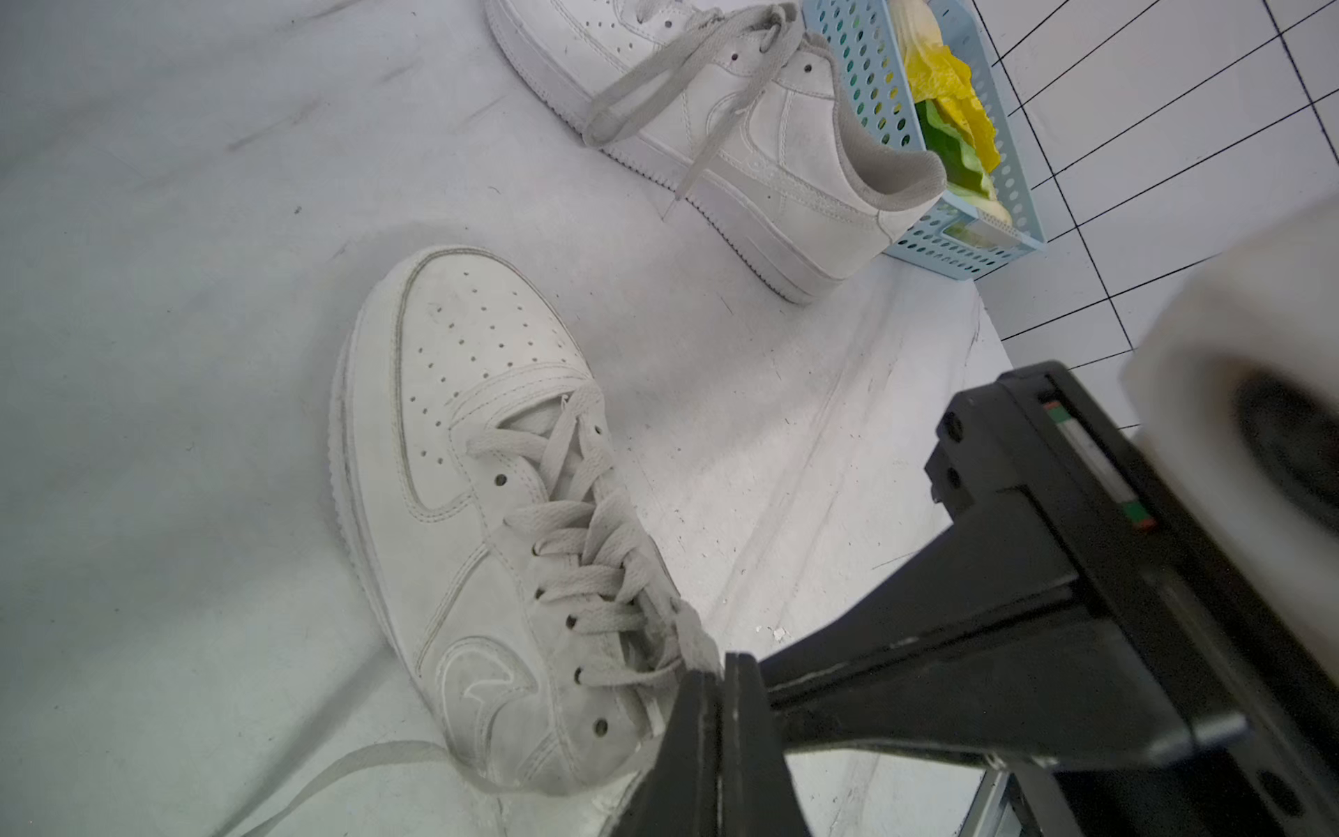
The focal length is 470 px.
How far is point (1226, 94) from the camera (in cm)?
40.1
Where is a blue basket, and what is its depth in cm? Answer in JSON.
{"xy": [955, 242], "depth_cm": 41.7}
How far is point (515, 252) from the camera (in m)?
0.244
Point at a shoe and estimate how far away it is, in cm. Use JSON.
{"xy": [537, 620], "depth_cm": 13.4}
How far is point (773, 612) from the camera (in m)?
0.281
